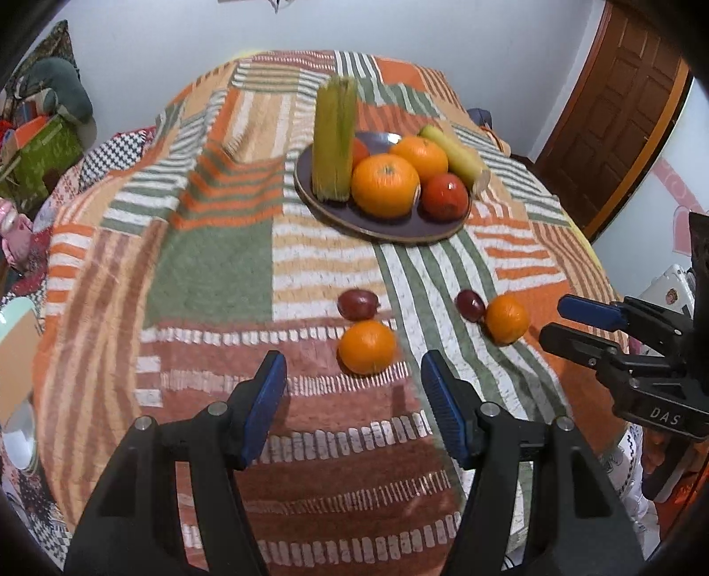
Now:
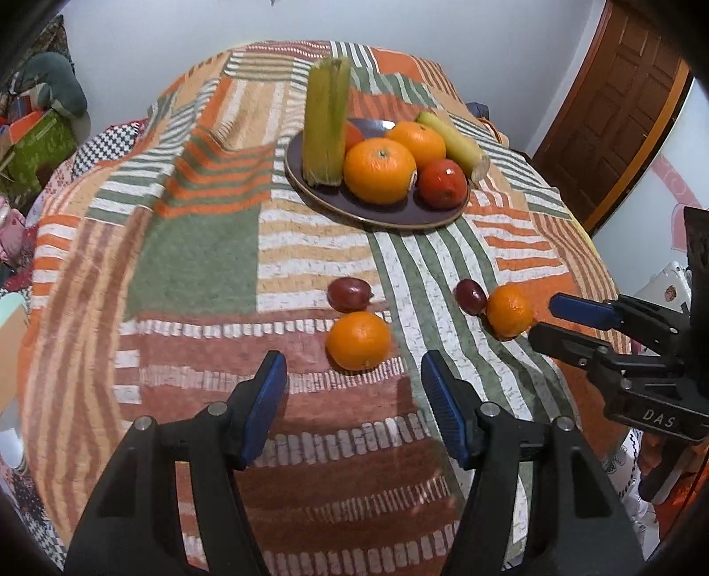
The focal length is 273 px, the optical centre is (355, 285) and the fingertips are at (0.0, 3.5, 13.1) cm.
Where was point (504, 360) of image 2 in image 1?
[501, 364]
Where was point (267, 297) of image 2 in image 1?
[282, 307]
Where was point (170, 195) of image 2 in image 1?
[184, 207]
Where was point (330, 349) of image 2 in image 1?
[341, 355]
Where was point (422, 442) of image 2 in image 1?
[426, 440]
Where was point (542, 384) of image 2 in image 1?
[537, 387]
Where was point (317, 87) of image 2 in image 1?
[326, 106]
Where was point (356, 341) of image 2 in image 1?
[365, 347]
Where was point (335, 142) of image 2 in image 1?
[344, 160]
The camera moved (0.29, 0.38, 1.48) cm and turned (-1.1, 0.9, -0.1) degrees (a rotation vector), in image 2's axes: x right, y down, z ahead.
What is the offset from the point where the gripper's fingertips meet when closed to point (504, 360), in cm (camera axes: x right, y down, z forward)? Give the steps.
Match in image 1: (501, 364)
Lens distortion: too large to triangulate
Depth ~ 15.9 cm
Right of the camera ~ 10.0 cm
Down from the camera ~ 5.0 cm
From the fingertips = (right, down, depth) - fingertips = (10.0, 5.0, 15.9) - (0.0, 3.5, 13.1) = (10.0, 1.5, 2.8) cm
Between the fingers? no
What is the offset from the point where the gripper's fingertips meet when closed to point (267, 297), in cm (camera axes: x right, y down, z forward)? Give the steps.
Match in image 1: (282, 307)
Lens distortion: too large to triangulate
Depth ~ 16.9 cm
Right of the camera ~ -5.6 cm
Down from the camera ~ 0.8 cm
From the fingertips = (right, down, depth) - fingertips = (-5.6, 0.8, 16.9) - (0.0, 3.5, 13.1) = (-5.6, -2.7, 3.8) cm
Between the fingers? no
